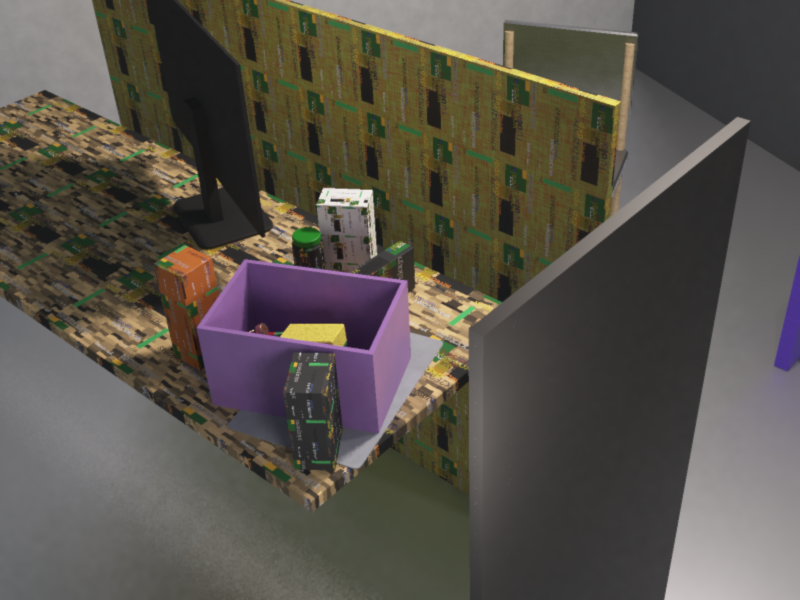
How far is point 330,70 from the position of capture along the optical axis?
2.299m

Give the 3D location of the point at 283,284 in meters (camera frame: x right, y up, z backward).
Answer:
(-0.206, 0.027, -1.805)

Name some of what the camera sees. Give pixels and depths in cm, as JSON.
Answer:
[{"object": "jar", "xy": [308, 248], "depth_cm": 196.0}, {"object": "box", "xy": [313, 411], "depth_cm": 154.4}]

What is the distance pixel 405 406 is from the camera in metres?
1.735

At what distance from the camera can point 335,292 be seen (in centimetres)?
178.2

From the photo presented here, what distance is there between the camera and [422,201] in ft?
7.558

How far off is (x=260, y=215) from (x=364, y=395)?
1.584 feet

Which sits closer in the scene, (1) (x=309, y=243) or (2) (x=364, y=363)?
(2) (x=364, y=363)

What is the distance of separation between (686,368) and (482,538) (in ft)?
1.761

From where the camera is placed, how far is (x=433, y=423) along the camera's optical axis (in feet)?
8.896

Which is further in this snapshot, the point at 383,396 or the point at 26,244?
the point at 26,244

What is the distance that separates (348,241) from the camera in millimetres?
1997

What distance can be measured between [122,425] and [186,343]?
52.89 inches

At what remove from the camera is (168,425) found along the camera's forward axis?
3035mm

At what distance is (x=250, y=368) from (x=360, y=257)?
0.427m

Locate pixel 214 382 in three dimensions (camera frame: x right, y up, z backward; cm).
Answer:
(-31.3, -13.9, -172.1)

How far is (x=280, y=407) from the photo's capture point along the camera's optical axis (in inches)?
67.40

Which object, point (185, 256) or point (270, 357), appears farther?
point (185, 256)
